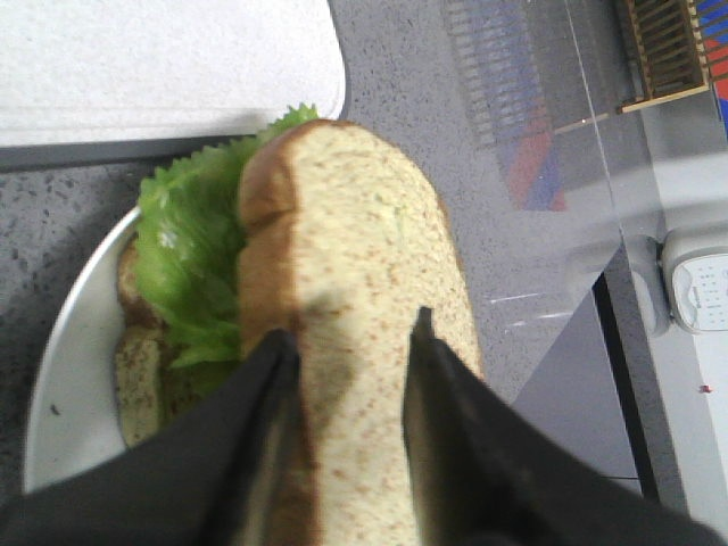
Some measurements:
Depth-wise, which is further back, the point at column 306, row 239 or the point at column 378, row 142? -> The point at column 378, row 142, it's more distant.
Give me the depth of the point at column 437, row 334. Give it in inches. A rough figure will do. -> The point at column 437, row 334 sits about 7 inches away.
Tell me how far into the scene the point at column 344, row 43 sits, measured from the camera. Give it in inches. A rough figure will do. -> Its depth is about 12 inches.
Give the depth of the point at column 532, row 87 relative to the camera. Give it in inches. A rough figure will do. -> Estimated at 24 inches.
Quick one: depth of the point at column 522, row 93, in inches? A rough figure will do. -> The depth is 22 inches.
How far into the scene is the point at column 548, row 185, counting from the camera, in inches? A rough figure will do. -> Roughly 23 inches from the viewpoint.
